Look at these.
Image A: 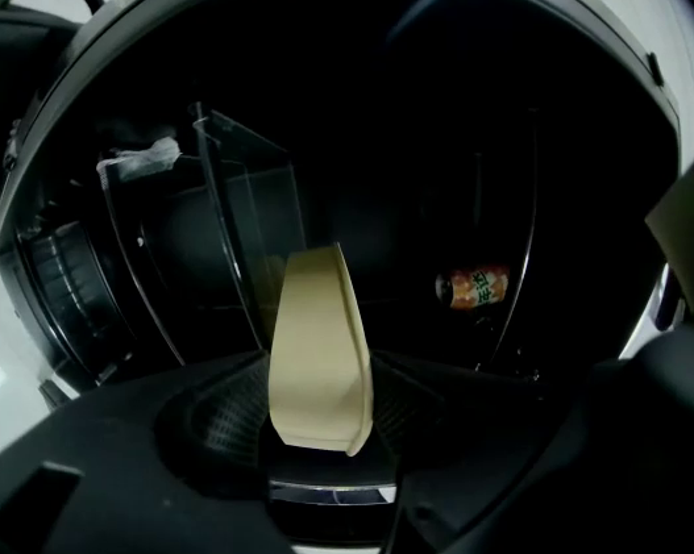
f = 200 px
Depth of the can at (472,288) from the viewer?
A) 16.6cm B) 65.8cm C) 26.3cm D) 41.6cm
C) 26.3cm
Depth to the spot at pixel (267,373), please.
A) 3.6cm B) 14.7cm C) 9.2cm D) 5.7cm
C) 9.2cm
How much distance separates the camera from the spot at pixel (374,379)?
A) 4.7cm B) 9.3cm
B) 9.3cm
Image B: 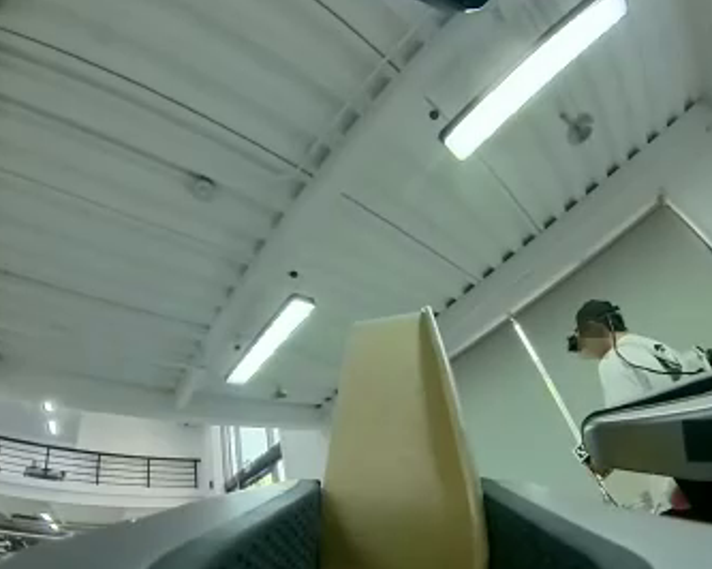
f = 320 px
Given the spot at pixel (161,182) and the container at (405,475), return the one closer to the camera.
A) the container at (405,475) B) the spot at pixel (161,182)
A) the container at (405,475)
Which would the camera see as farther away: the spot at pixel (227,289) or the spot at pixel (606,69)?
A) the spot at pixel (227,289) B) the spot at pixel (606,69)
A) the spot at pixel (227,289)
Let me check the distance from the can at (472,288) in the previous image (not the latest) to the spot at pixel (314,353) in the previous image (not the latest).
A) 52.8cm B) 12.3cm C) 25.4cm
C) 25.4cm
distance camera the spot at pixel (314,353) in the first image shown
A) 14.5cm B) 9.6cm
B) 9.6cm
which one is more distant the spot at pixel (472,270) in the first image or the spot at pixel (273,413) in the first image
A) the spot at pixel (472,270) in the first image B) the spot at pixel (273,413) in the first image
A) the spot at pixel (472,270) in the first image
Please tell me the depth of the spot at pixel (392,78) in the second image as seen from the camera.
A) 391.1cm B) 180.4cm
B) 180.4cm
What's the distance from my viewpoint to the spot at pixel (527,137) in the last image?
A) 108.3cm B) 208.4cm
B) 208.4cm
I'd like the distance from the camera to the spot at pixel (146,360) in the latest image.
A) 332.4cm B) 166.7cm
A) 332.4cm
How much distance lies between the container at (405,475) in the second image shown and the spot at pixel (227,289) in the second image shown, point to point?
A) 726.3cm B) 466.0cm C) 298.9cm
C) 298.9cm
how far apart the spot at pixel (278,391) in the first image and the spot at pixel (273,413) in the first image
1.3cm
